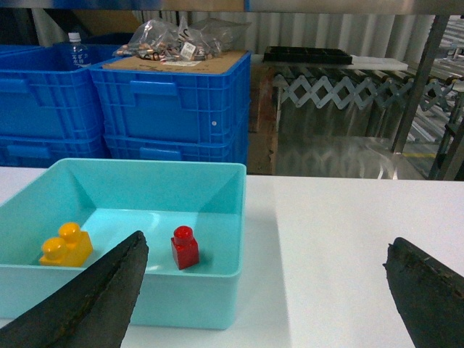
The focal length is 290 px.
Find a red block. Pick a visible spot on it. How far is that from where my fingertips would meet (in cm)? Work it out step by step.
Where the fingertips would meet: at (261, 247), depth ≈ 10.1 cm
Red block: at (185, 249), depth ≈ 39.2 cm
Forward = object depth - fingertip depth = 39.2 - 10.1 = 29.1 cm
Right of the fingertips ≈ -7.7 cm
Down from the fingertips ≈ 6.8 cm
Total distance = √(forward² + right² + down²) = √(29.1² + (-7.7)² + 6.8²) = 30.9 cm
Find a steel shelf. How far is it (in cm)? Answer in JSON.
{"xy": [420, 80], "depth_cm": 116.1}
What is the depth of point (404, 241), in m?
0.10
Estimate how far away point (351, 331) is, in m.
0.34
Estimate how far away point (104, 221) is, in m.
0.50
